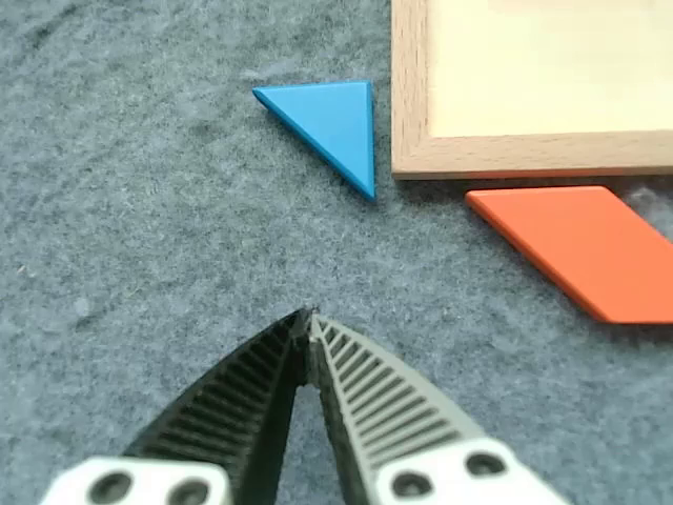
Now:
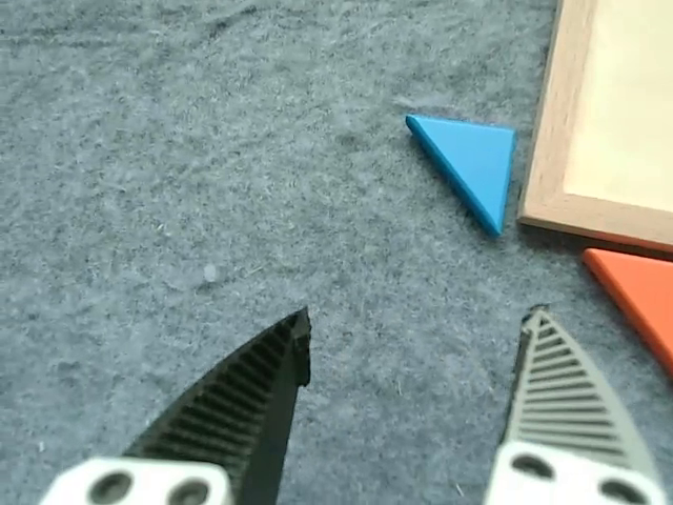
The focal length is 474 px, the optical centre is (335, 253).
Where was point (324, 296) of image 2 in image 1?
[210, 303]
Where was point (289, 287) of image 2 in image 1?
[172, 303]
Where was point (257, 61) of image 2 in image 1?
[87, 64]
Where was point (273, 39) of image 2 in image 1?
[101, 36]
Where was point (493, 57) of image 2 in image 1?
[335, 6]
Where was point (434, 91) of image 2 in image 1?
[281, 56]
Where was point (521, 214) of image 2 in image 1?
[392, 170]
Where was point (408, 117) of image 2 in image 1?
[255, 91]
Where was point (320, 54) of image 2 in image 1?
[153, 42]
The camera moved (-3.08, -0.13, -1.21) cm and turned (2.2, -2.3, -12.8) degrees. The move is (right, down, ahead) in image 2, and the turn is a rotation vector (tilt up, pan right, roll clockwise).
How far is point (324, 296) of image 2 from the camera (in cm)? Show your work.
Match in image 1: (210, 303)
Lens distortion: small
Corrected for the turn = (210, 303) rotated by (-2.2, 2.3, 12.8) degrees = (220, 294)
Disparity in x = 220 - 324 = -104 px
Pixels from centre = 220 - 335 = -115 px
Depth = (focal length × move right - pixels from centre × move ahead) / disparity = (474 × (-3.08) - (-115) × (-1.21)) / (-104) = (-1459.92 - 139.15) / (-104) = -1599.07 / (-104) = 15.4 cm
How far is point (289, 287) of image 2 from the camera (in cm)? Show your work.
Match in image 1: (172, 303)
Lens distortion: small
Corrected for the turn = (172, 303) rotated by (-2.2, 2.3, 12.8) degrees = (183, 286)
Disparity in x = 183 - 289 = -106 px
Pixels from centre = 183 - 335 = -152 px
Depth = (focal length × move right - pixels from centre × move ahead) / disparity = (474 × (-3.08) - (-152) × (-1.21)) / (-106) = (-1459.92 - 183.92) / (-106) = -1643.84 / (-106) = 15.5 cm
